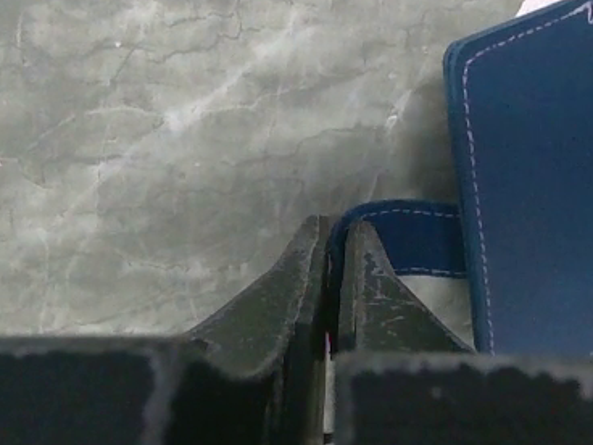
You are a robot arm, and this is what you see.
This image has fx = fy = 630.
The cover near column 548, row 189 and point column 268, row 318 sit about 3 inches from each other.
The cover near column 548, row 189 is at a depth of 6 inches.
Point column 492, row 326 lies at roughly 5 inches from the camera.
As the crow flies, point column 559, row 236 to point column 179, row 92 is 4 inches.
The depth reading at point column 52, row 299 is 6 inches.
